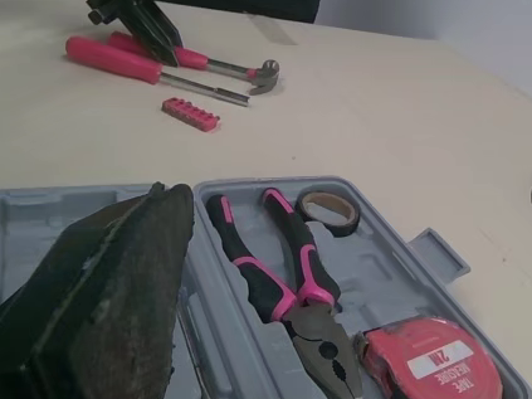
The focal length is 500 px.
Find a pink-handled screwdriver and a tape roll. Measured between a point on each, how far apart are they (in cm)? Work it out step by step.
Pink-handled screwdriver: pixel (87, 52), depth ~ 44.0 cm
Tape roll: pixel (330, 209), depth ~ 34.3 cm
Offset across the image ~ 25.1 cm
Depth offset = 44.0 - 34.3 = 9.7 cm
Straight-line distance = sqrt(offset across the image**2 + depth offset**2) = sqrt(25.1**2 + 9.7**2) = 26.9 cm
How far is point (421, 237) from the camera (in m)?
0.315
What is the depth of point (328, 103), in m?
0.541
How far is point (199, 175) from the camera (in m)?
0.355
